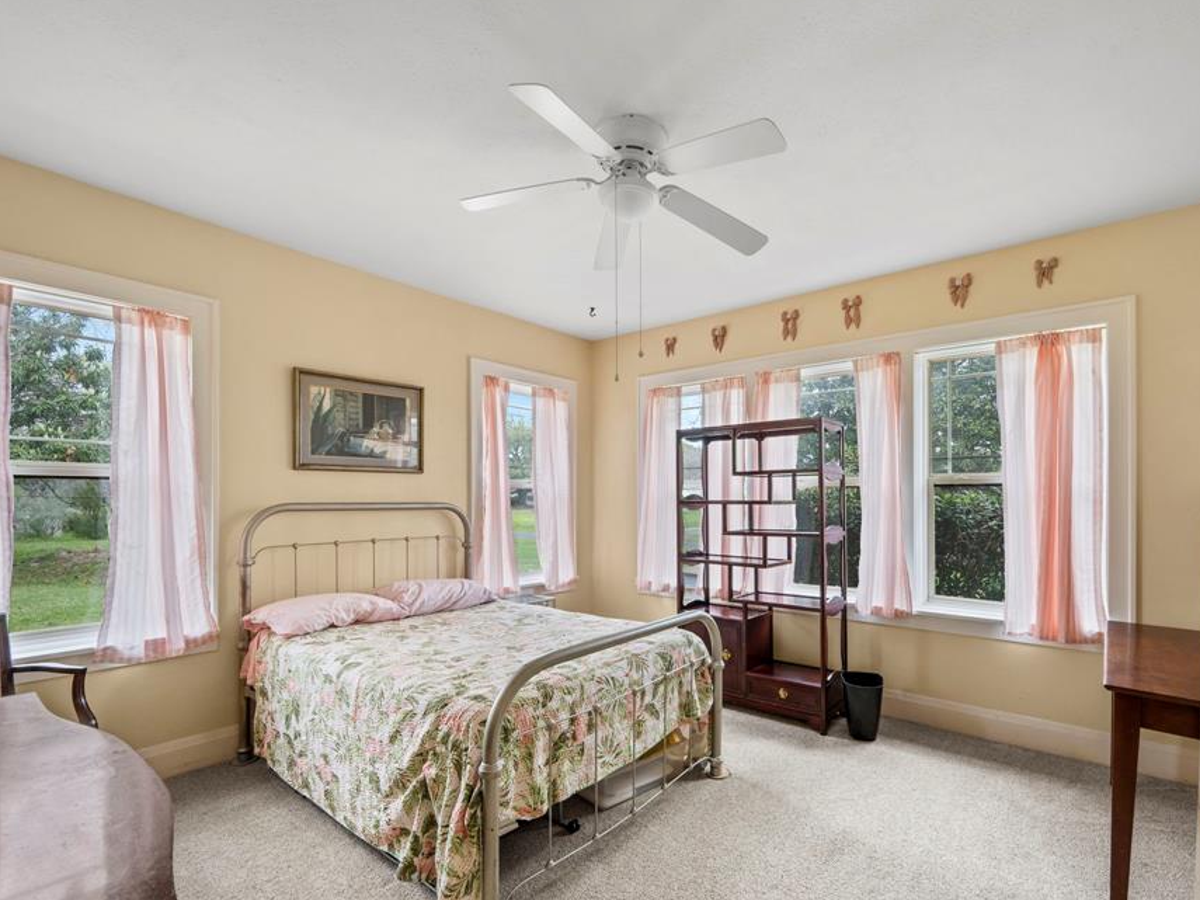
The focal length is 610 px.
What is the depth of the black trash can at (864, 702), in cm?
341.0
